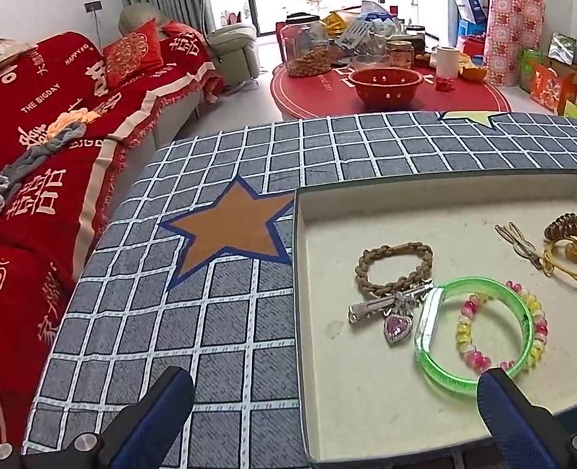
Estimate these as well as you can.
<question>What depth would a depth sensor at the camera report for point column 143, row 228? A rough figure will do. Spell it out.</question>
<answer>three hundred fifty millimetres</answer>
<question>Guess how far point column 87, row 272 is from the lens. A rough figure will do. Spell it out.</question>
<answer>three hundred eleven millimetres</answer>
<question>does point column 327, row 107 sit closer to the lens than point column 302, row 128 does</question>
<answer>no</answer>
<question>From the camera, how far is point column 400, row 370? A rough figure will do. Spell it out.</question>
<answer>one hundred eighty-one millimetres</answer>
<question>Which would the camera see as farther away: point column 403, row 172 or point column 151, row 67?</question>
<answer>point column 151, row 67</answer>
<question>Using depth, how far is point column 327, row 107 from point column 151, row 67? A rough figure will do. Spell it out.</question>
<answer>one thousand four hundred seventy-one millimetres</answer>
